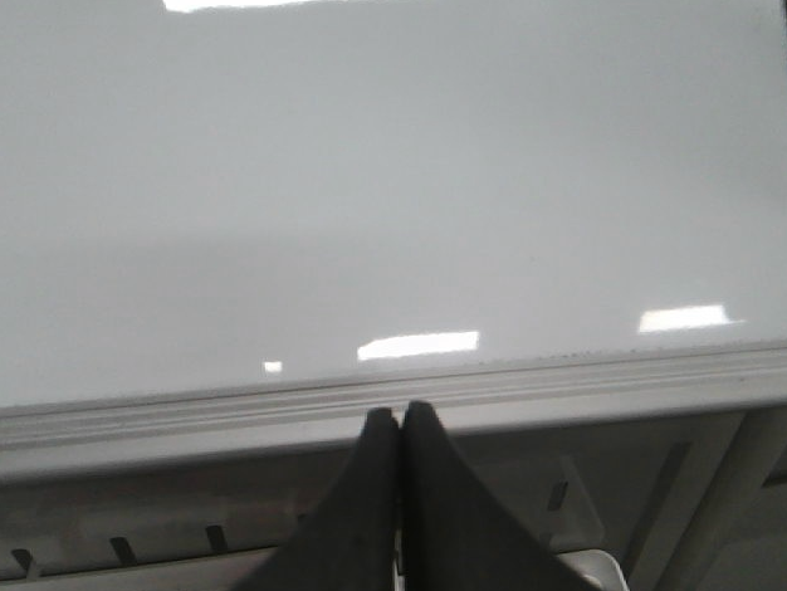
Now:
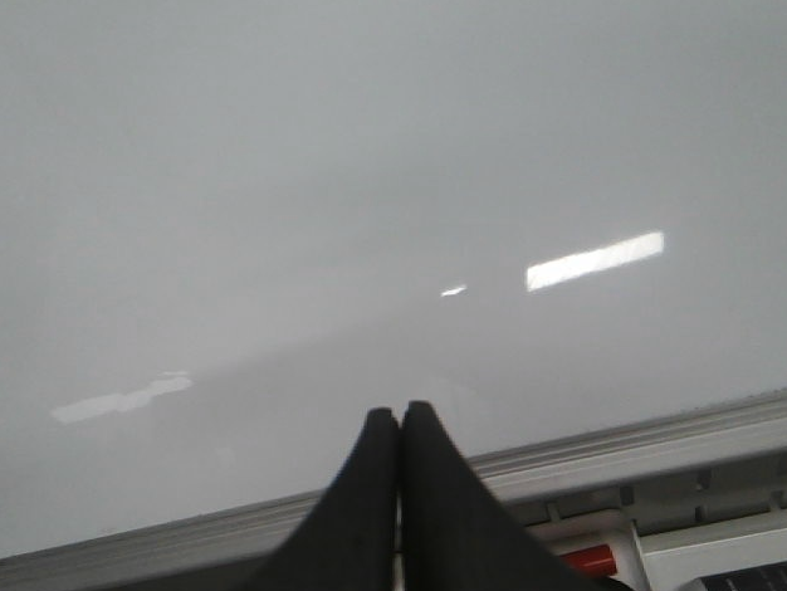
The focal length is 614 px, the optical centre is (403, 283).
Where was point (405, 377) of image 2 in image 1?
[142, 279]
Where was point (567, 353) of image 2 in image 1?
[349, 287]
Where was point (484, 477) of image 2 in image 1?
[217, 421]
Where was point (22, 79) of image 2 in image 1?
out of view
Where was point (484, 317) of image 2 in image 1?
[261, 224]
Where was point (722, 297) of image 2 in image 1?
[520, 256]
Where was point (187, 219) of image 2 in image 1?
out of view
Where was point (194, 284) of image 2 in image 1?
out of view
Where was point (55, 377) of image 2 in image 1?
out of view
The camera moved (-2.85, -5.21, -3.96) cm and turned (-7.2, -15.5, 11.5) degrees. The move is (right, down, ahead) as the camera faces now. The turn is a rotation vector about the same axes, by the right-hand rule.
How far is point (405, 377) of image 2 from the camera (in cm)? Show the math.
Same point in image 1: (142, 279)
Lens distortion: small
With the camera's turn undone = (142, 279) rotated by (7.2, 15.5, -11.5) degrees = (317, 237)
Parallax in y = 237 - 377 = -140 px
Pixels from centre = 237 - 283 = -46 px
Depth = (focal length × move down - pixels from centre × move ahead) / parallax = (614 × (-5.21) - (-46) × (-3.96)) / (-140) = (-3198.94 - 182.16) / (-140) = -3381.1 / (-140) = 24.2 cm
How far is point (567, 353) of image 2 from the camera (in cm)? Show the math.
Same point in image 1: (349, 287)
Lens distortion: small
With the camera's turn undone = (349, 287) rotated by (7.2, 15.5, -11.5) degrees = (510, 203)
Parallax in y = 203 - 353 = -150 px
Pixels from centre = 203 - 283 = -80 px
Depth = (focal length × move down - pixels from centre × move ahead) / parallax = (614 × (-5.21) - (-80) × (-3.96)) / (-150) = (-3198.94 - 316.8) / (-150) = -3515.74 / (-150) = 23.4 cm
